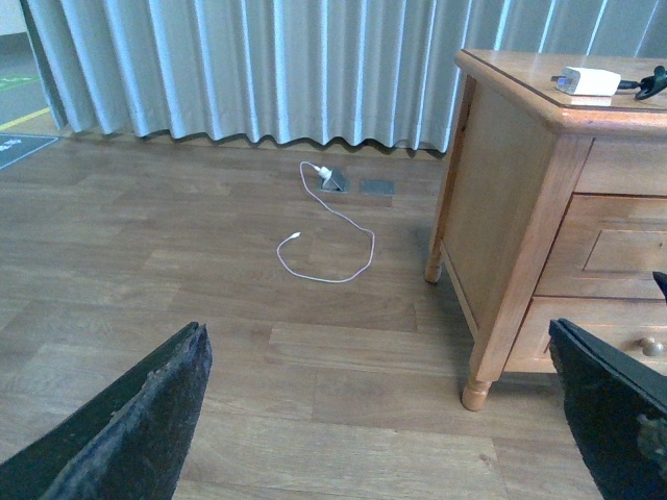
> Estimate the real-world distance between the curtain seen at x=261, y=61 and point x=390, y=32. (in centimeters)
50.2 centimeters
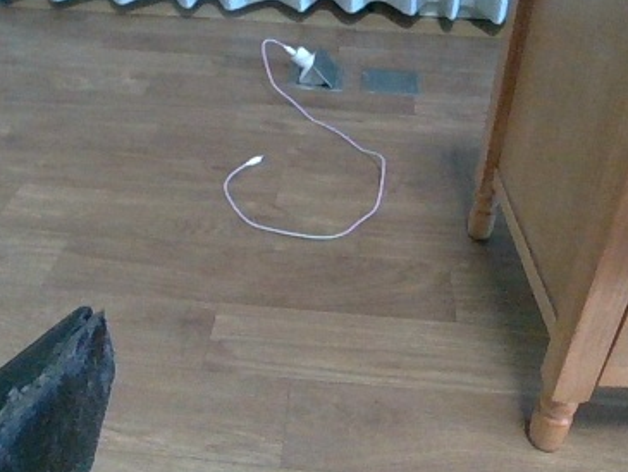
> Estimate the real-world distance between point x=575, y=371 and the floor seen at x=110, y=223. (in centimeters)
68.7 centimeters
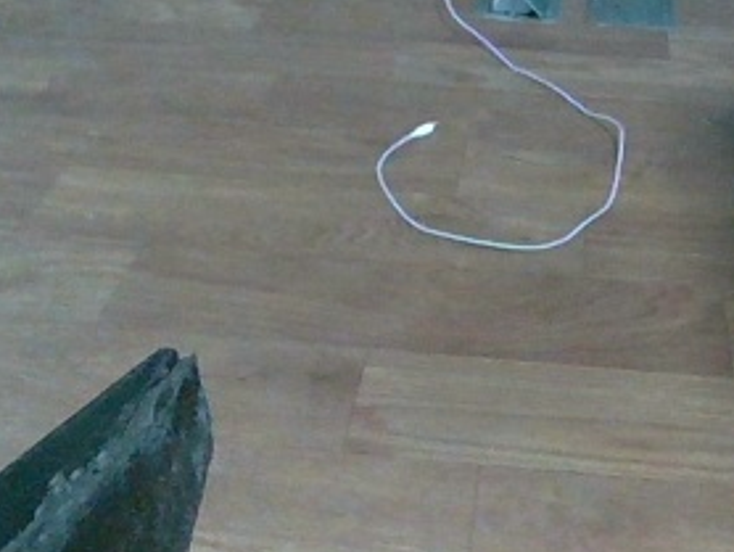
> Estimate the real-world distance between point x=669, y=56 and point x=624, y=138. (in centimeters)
23.0 centimeters
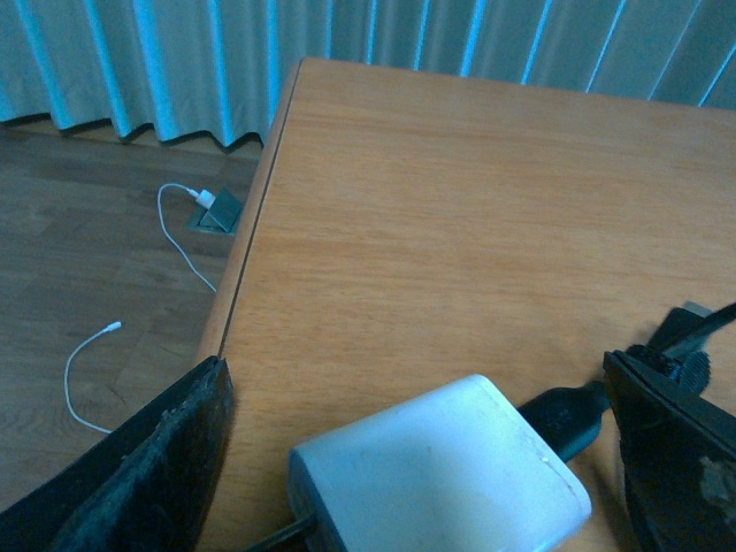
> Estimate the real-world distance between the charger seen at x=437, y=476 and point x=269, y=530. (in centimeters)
3.8 centimeters
